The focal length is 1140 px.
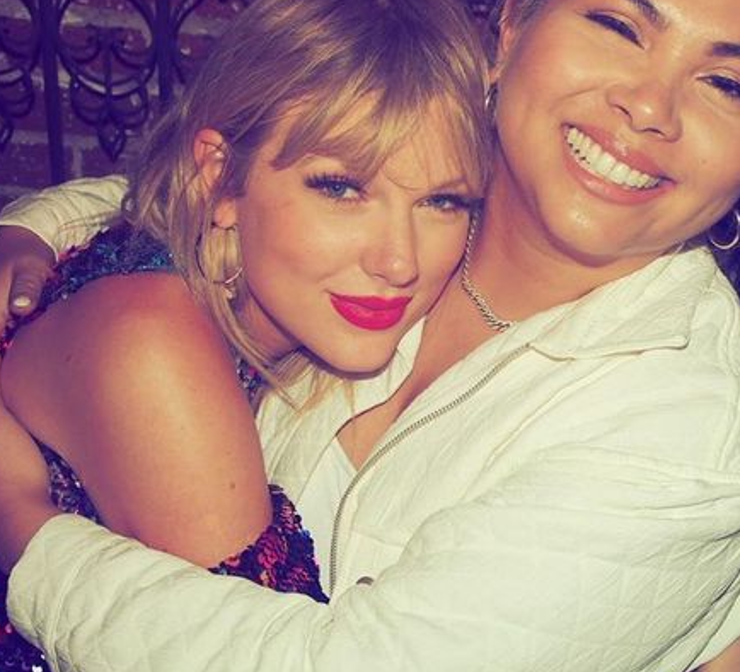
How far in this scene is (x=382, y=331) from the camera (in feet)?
4.95

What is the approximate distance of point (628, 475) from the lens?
1.21 m

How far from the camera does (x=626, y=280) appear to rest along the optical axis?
4.87 ft

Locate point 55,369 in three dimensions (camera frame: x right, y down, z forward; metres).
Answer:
(-0.40, 0.04, 1.46)

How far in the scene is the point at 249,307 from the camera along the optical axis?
5.39ft

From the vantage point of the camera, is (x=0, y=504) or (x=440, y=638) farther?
(x=0, y=504)

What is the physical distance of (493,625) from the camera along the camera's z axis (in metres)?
1.16

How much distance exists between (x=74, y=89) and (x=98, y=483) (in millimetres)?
1069

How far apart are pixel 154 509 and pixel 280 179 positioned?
44 centimetres

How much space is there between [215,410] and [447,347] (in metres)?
0.43

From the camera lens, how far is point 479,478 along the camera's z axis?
4.60 ft

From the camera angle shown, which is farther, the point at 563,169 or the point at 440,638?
the point at 563,169

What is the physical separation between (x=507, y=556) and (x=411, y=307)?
45 cm

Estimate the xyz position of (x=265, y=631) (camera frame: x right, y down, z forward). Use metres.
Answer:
(-0.11, 0.31, 1.23)

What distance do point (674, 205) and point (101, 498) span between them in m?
0.80

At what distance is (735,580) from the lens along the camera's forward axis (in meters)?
1.41

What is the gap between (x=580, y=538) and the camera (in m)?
1.18

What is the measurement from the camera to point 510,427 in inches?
55.8

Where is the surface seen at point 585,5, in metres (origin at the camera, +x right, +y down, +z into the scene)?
(0.27, -0.42, 1.43)

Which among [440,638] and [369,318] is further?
[369,318]

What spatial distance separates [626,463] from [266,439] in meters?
0.69
